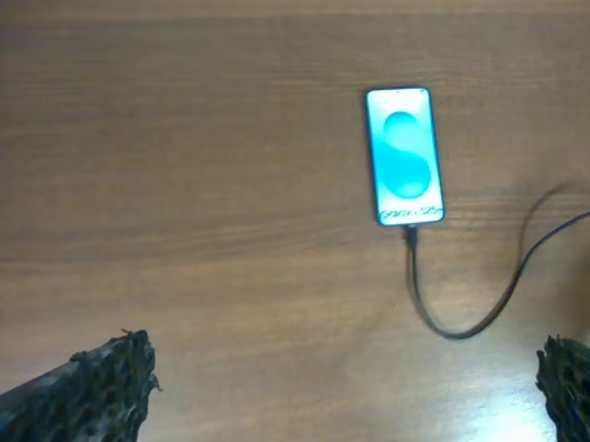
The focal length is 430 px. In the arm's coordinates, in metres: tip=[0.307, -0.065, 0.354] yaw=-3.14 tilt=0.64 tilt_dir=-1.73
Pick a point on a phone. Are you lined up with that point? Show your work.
Phone: pixel (398, 107)
Spot straight below the gripper: (311, 297)
Error right in the image ≈ 0.092 m
Error up in the image ≈ 0.215 m
Image right, in the arm's axes = (cos(yaw), sin(yaw)) = (cos(-3.14), sin(-3.14)) = (-1.000, -0.002)
Image up, in the arm's axes = (-sin(yaw), cos(yaw)) = (0.002, -1.000)
Move = error right · image right + error up · image up = 0.092 · (-1.000, -0.002) + 0.215 · (0.002, -1.000) = (-0.092, -0.215) m
Goal = tip + move = (0.307, -0.065) + (-0.092, -0.215) = (0.215, -0.280) m
Length of the move = √((-0.092)² + (-0.215)²) = 0.234 m
Lined up (within 0.02 m)? 0.234 ≥ 0.02, so no
